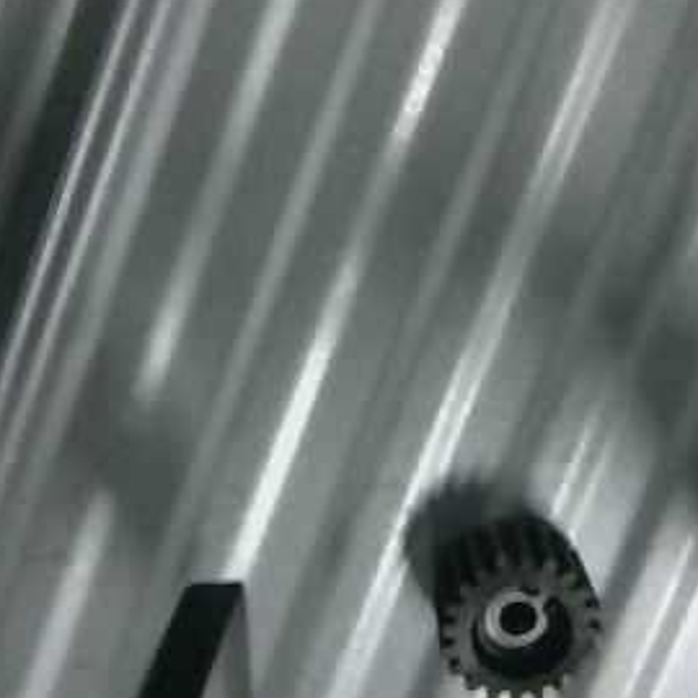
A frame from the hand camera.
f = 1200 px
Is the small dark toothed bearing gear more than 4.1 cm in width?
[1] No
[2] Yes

[1]

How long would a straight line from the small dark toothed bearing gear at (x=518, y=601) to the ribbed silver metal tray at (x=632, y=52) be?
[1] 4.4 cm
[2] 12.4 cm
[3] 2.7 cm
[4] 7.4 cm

[4]

